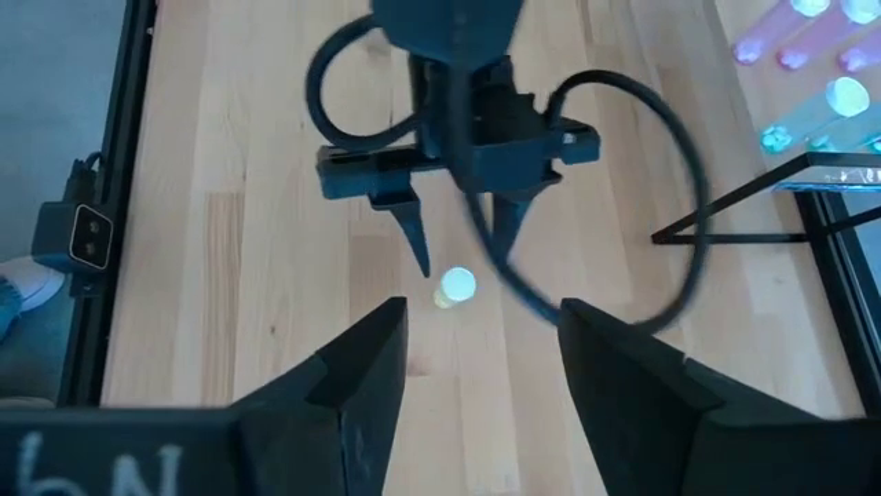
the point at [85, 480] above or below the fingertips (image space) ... below
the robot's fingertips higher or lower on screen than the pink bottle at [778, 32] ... lower
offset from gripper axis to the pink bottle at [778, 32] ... 25.6 centimetres to the right, 9.0 centimetres up
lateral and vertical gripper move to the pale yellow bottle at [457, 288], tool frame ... 0.3 centimetres to the right, 10.5 centimetres down
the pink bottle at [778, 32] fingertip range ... 39.7 centimetres
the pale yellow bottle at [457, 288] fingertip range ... 25.2 centimetres
